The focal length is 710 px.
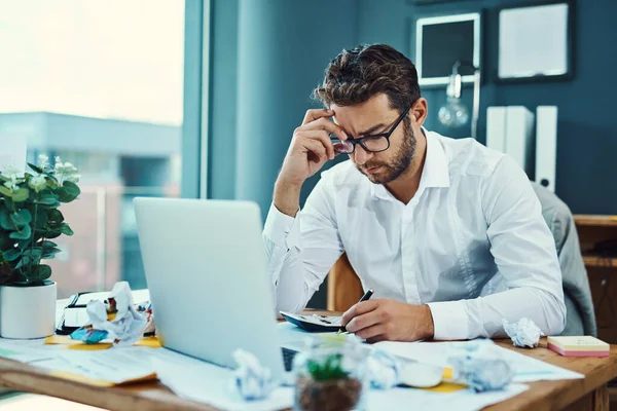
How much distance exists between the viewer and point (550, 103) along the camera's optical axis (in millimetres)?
3330

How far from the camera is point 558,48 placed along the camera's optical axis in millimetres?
3309

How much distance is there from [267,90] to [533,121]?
1.23 m

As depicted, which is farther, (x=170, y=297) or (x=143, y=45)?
(x=143, y=45)

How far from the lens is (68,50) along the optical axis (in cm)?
266

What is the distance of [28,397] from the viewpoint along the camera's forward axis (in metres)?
2.56

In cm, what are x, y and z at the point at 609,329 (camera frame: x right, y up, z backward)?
(133, -55, -314)

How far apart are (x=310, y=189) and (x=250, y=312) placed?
256 centimetres

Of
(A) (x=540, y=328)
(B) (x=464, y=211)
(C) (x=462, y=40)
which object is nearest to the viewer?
(A) (x=540, y=328)

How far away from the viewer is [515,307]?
1396mm

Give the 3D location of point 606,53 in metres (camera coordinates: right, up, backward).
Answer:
(1.35, 0.69, -3.22)

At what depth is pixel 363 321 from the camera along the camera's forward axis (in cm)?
125

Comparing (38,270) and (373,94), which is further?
(373,94)

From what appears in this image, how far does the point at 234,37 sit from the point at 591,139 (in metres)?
1.72

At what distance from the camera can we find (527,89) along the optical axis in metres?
3.38

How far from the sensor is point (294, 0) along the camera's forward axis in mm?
3369

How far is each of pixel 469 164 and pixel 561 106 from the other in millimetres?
1799

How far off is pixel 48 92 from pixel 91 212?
67cm

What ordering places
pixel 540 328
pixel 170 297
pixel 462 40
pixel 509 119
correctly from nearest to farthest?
pixel 170 297 < pixel 540 328 < pixel 509 119 < pixel 462 40

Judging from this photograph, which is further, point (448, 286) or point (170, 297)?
point (448, 286)

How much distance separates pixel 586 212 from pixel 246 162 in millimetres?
1598

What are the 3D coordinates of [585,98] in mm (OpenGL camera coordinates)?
(1275, 495, -3264)

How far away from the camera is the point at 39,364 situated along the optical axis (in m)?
1.11
